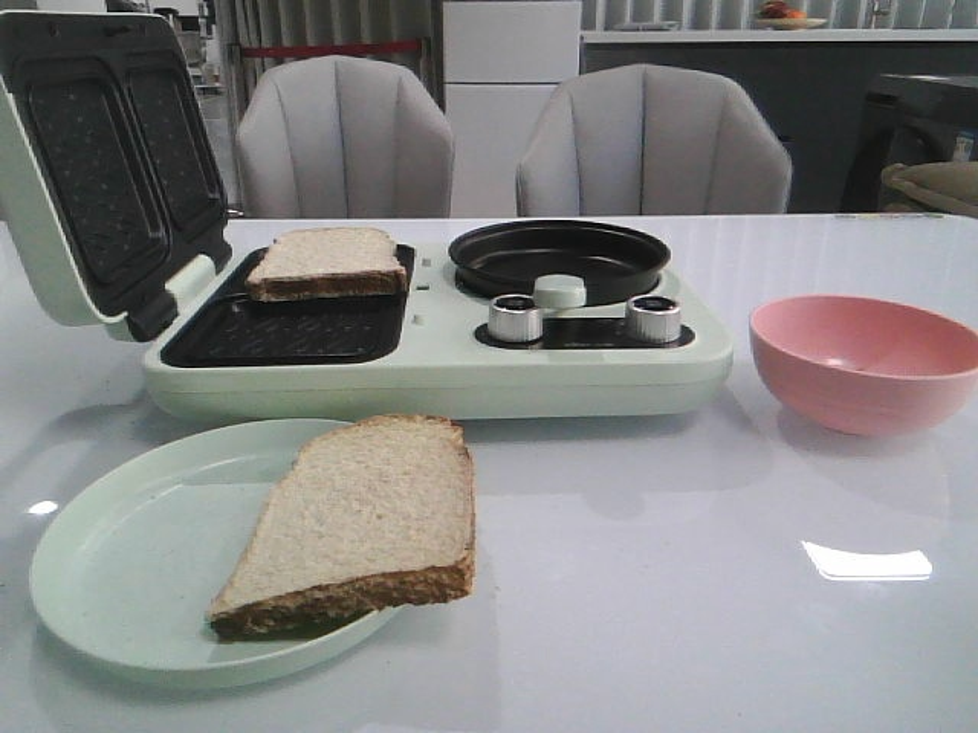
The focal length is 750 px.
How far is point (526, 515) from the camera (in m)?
0.396
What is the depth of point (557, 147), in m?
1.364
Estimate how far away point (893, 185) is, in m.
1.693
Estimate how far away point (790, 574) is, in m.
0.350
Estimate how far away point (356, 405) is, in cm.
43.1
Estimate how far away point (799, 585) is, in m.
0.344
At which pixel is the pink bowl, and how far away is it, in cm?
(853, 364), 51.9 cm
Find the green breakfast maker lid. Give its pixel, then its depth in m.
(113, 190), 0.464 m
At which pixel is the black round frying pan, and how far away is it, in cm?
(610, 261), 62.4 cm
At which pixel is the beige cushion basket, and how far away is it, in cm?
(951, 185), 155.9 cm
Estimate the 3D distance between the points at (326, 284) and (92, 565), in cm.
24.0
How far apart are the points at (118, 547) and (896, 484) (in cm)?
41.1
